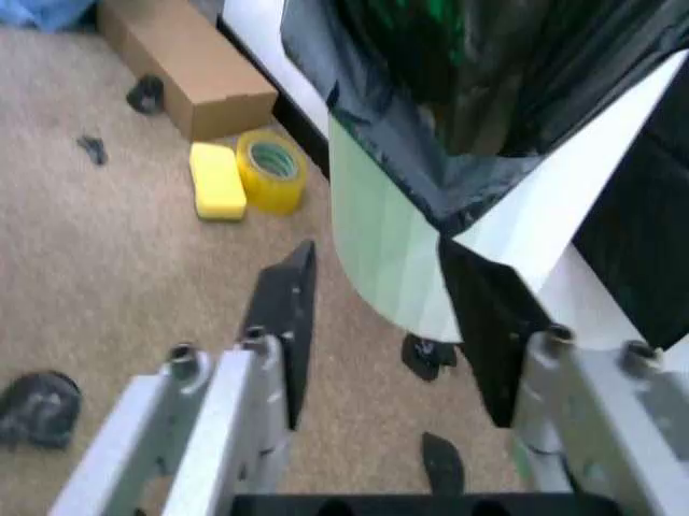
- depth of the point at (122, 219)
Answer in centimeters. Digits only.
= 44.3
- Could you estimate how far the point at (656, 131) is from the camera, in centimeters? Digits only.
= 36.2
- Along the camera's depth axis, how much farther is the point at (375, 462) than the point at (83, 431), in centimeters? Digits only.
= 10.1
- What distance is there between the point at (83, 431) and the point at (241, 225), in centimeters? Digits only.
= 28.6
- Depth reading at the point at (241, 225), in centimeters? Digits only.
= 53.2
- What's the distance from my viewpoint to the point at (81, 272), in centimeters? Digits only.
= 38.2
- Quick one: depth of the point at (159, 163), in centimeters? Digits only.
= 52.6
